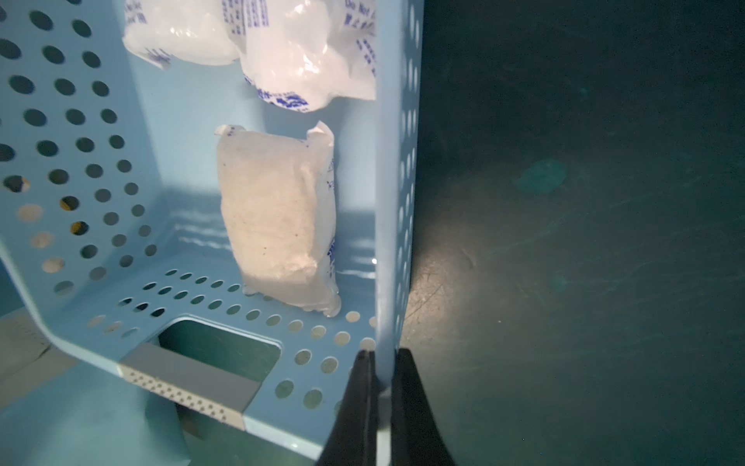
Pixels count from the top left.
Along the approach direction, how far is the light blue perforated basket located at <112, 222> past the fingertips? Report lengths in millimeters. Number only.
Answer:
85
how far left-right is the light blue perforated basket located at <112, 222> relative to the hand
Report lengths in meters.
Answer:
0.168 to the left
